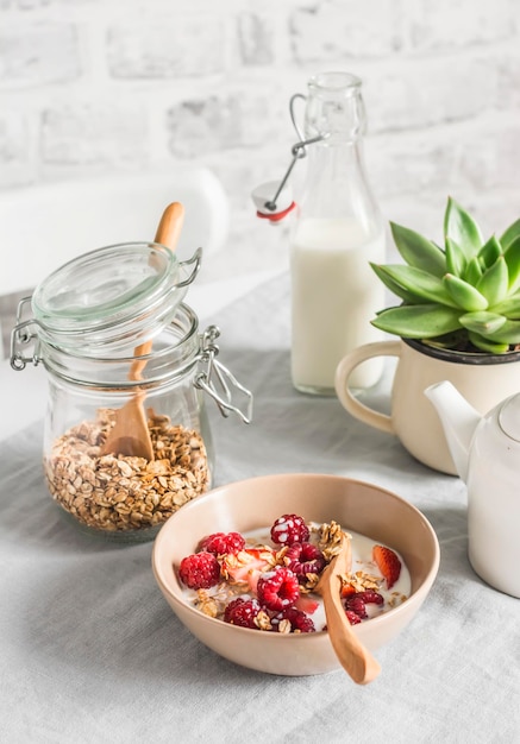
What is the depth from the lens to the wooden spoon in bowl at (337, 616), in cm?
57.7
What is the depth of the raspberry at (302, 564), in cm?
69.3
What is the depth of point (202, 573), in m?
0.676
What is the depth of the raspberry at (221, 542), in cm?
70.6
